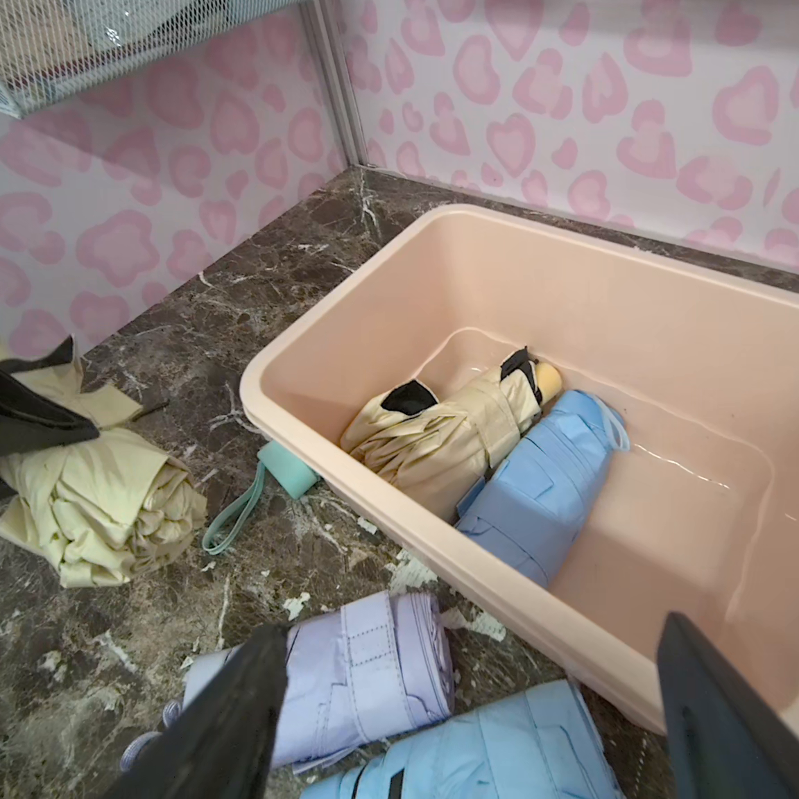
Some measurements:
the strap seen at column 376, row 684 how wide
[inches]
approximately 1.2 inches
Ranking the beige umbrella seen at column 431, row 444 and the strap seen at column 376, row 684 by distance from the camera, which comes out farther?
the beige umbrella
